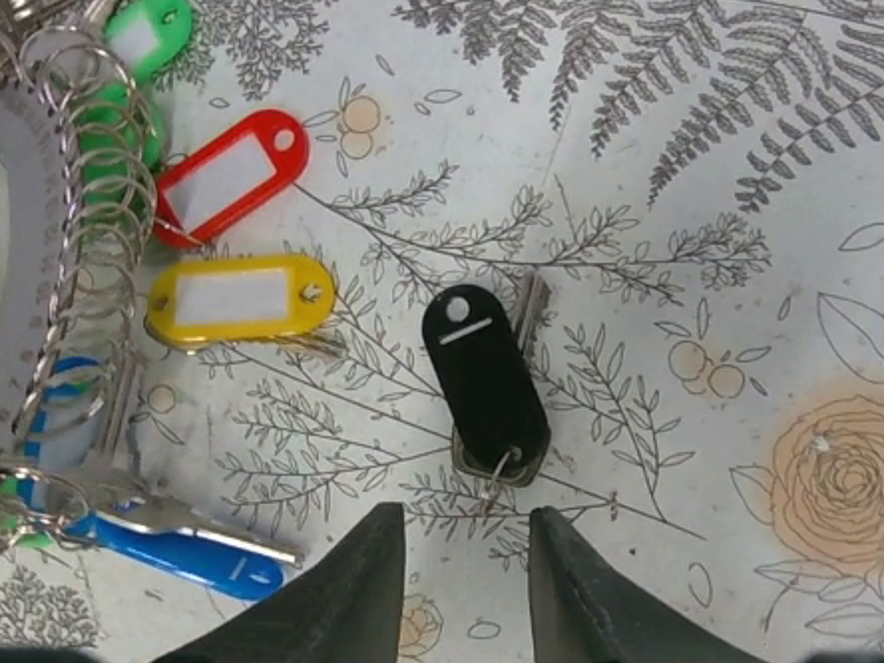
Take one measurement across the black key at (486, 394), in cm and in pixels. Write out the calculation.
Physical span ≈ 4.8 cm
Edges: (482, 287), (490, 480)
Apparent span = √((490 - 482)² + (480 - 287)²) = 193 px
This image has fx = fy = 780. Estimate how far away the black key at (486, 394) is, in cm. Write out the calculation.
Depth = focal length · physical span / apparent span = 780 · 4.8 / 193 = 19.4 cm
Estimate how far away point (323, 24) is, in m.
0.20
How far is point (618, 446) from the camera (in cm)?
19.1
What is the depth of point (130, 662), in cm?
21.6
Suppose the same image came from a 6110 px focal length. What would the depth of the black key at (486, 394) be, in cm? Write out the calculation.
Depth = focal length · physical span / apparent span = 6110 · 4.8 / 193 = 152.0 cm
